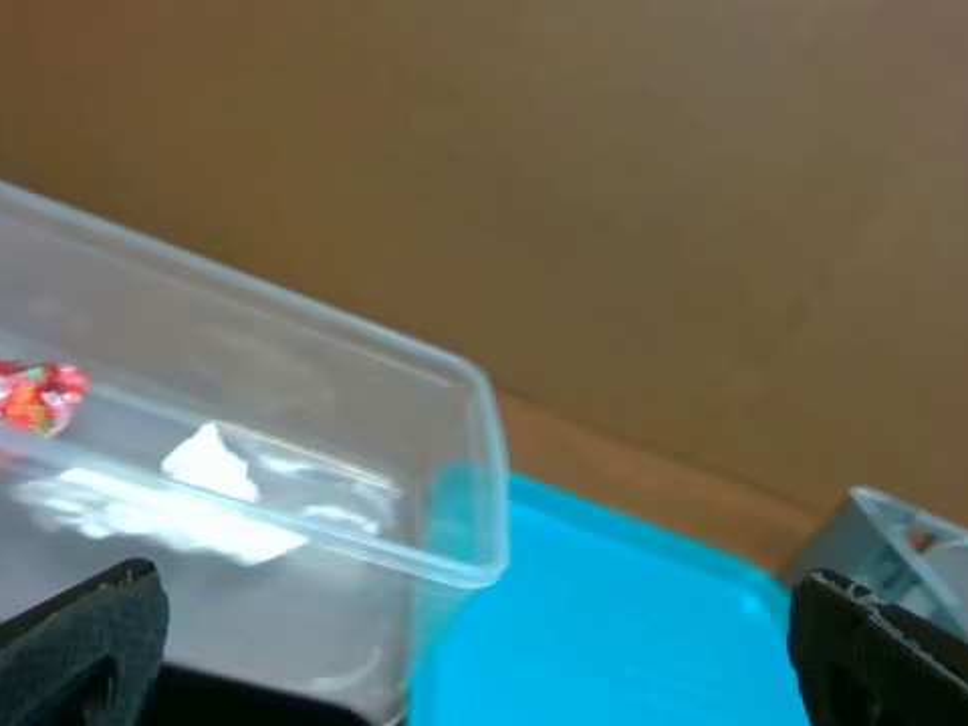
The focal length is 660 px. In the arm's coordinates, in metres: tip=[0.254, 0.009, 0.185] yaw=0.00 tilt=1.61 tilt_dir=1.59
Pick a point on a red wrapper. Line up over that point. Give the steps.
Red wrapper: pixel (21, 394)
Going straight down, the gripper lands: below the picture
Gap right in the picture: about -0.180 m
Gap up in the picture: about 0.222 m
Picture right, in the arm's axes = (cos(yaw), sin(yaw)) = (cos(0.00), sin(0.00)) = (1.000, 0.000)
Picture up, in the arm's axes = (-sin(yaw), cos(yaw)) = (0.000, 1.000)
Move = gap right * picture right + gap up * picture up = -0.180 * (1.000, 0.000) + 0.222 * (0.000, 1.000) = (-0.180, 0.222) m
Goal = tip + move = (0.254, 0.009) + (-0.180, 0.222) = (0.074, 0.231) m
Length of the move = sqrt((-0.180)^2 + 0.222^2) = 0.286 m
Lined up before moving (within 0.02 m)? 0.286 >= 0.02, so no
